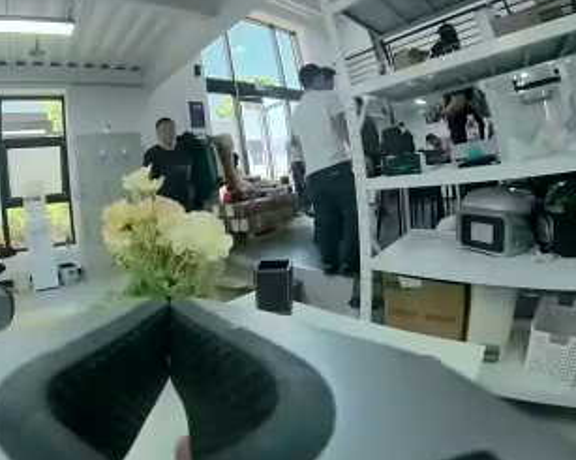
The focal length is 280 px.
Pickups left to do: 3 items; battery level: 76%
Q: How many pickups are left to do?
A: There are 3 items left to pick up.
Q: From where the camera stands, is the flowers near x=164, y=233 or the surface at x=15, y=214 closer? Answer in a sentence.
A: The flowers near x=164, y=233 sit closer.
Q: how far between the flowers near x=164, y=233 and the surface at x=411, y=230
Tell me briefly.
A: Straight line: 1.73 meters.
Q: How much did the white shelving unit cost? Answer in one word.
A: Unknown
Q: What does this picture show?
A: It shows a bright indoor space seen past a dark gripper, with pale yellow flowers, a small black container, white shelves holding various items, and people standing near tall windows.
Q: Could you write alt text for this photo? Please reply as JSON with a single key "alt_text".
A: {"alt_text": "A bright workshop-like room with pale yellow flowers in front, people standing in the background and white storage shelves on the right."}
